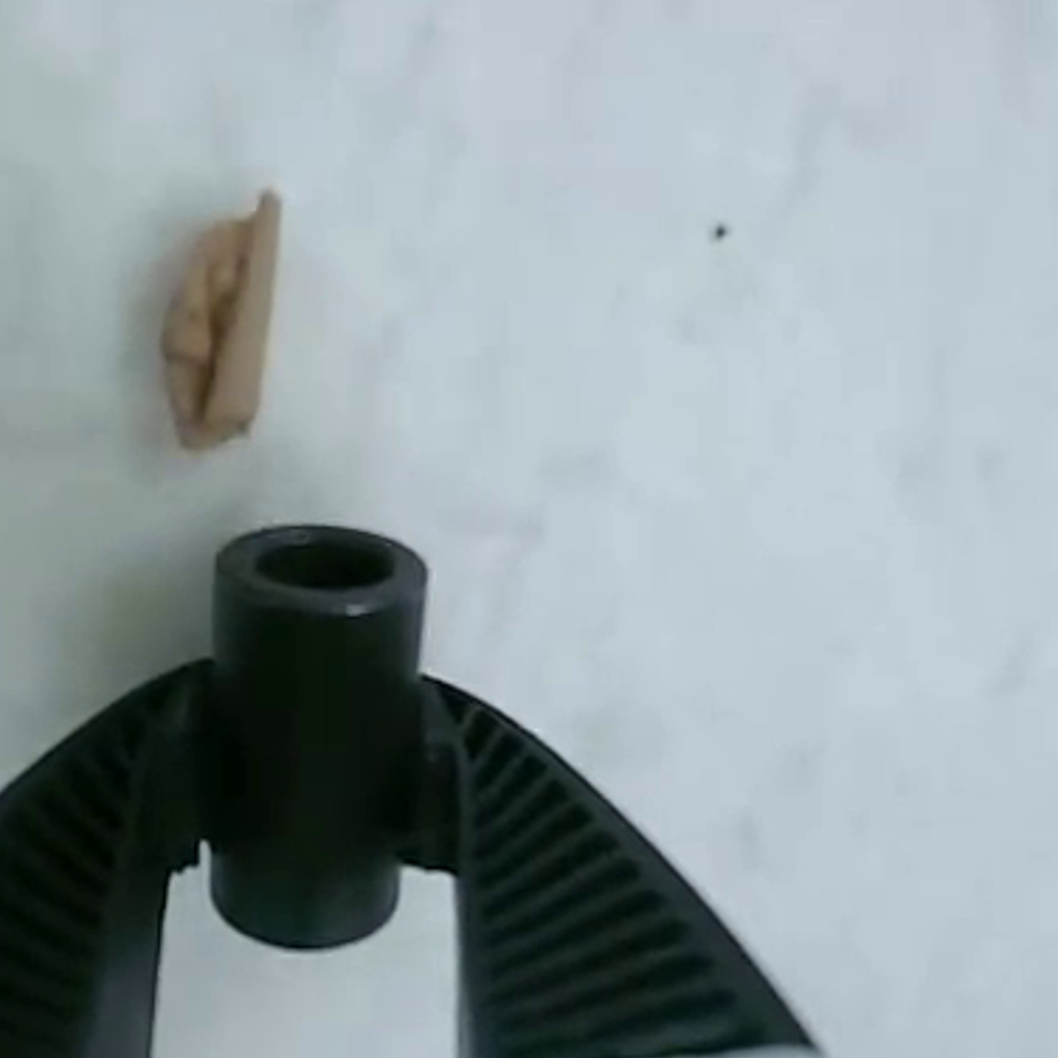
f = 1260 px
Looking at this picture, how long is the black sleeve in cm?
4.0

need width of the black sleeve
Use cm.
2.1

What's the distance from my viewpoint to the black sleeve in cm?
11.3

